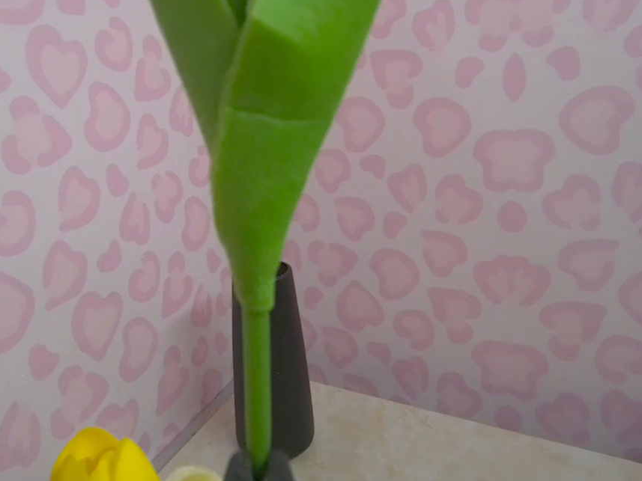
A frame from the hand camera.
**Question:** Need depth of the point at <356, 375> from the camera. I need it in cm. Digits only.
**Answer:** 82.3

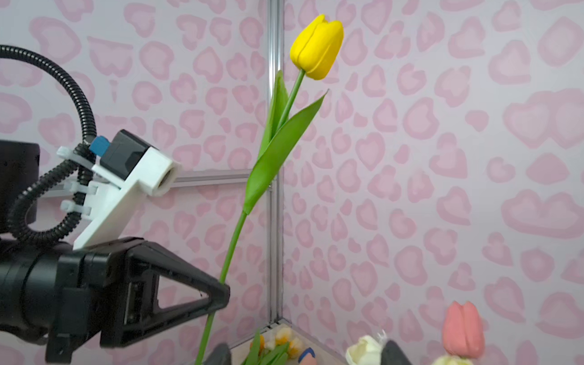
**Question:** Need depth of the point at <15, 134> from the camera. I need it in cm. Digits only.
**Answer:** 52.5

